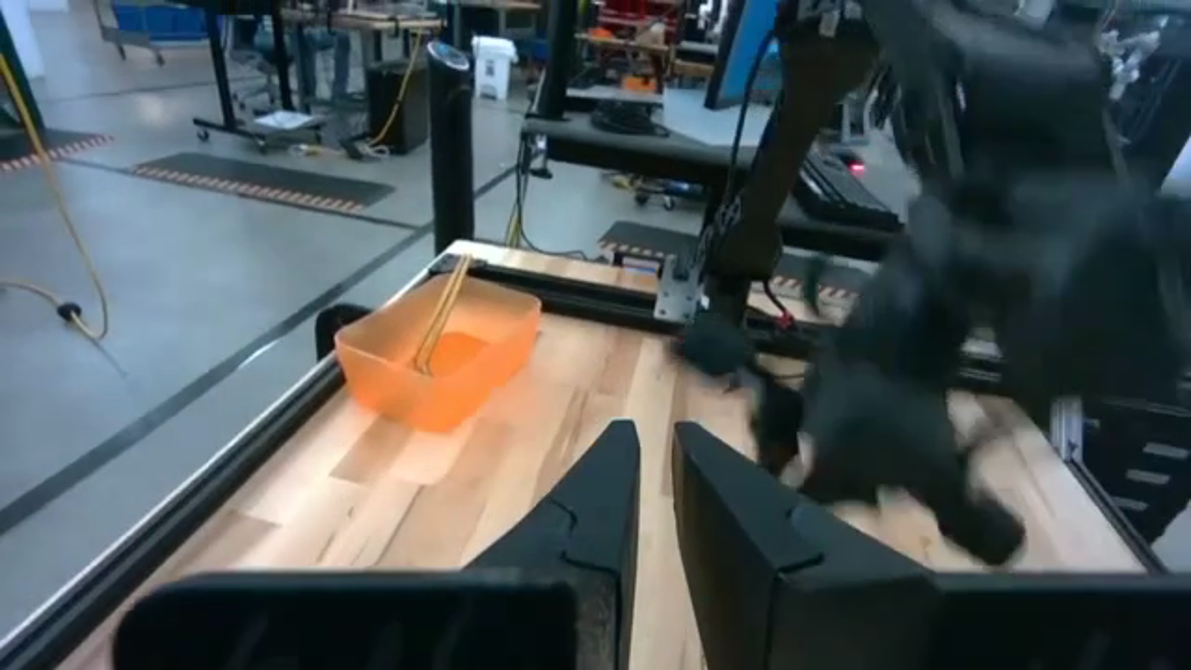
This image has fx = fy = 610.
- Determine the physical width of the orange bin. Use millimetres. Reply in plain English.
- It measures about 208 mm.
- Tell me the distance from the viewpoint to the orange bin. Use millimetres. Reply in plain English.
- Close to 516 mm.
